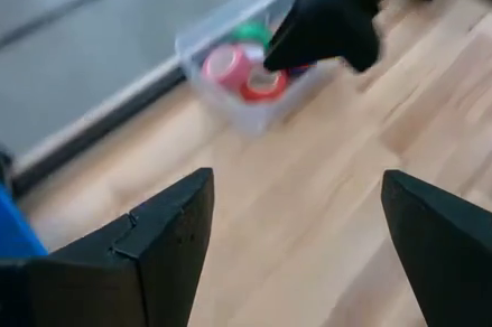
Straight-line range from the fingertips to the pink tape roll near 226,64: 37.6 cm.
